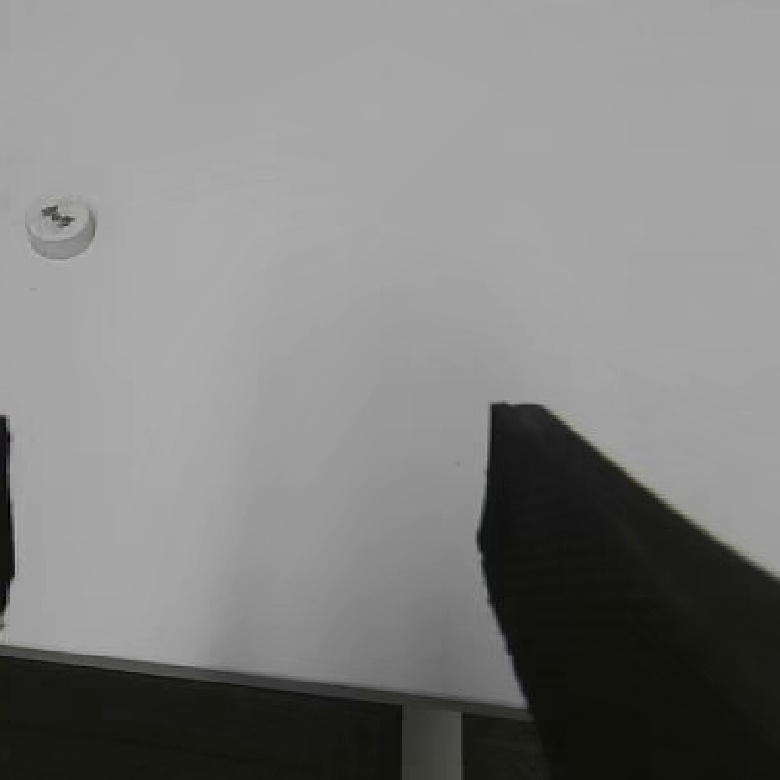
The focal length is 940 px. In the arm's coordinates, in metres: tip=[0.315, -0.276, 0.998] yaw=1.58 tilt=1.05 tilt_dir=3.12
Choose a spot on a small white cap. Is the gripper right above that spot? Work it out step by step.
Small white cap: at (56, 222)
Going straight down, the gripper lands at: (204, 777)
Gap right in the picture ~ -0.068 m
Gap up in the picture ~ 0.218 m
Picture right, in the arm's axes = (cos(yaw), sin(yaw)) = (cos(1.58), sin(1.58)) = (-0.009, 1.000)
Picture up, in the arm's axes = (-sin(yaw), cos(yaw)) = (-1.000, -0.009)
Move = gap right * picture right + gap up * picture up = -0.068 * (-0.009, 1.000) + 0.218 * (-1.000, -0.009) = (-0.217, -0.070) m
Goal = tip + move = (0.315, -0.276) + (-0.217, -0.070) = (0.098, -0.346) m
Length of the move = sqrt((-0.217)**2 + (-0.070)**2) = 0.228 m
Lined up (within 0.02 m)? 0.228 >= 0.02, so no
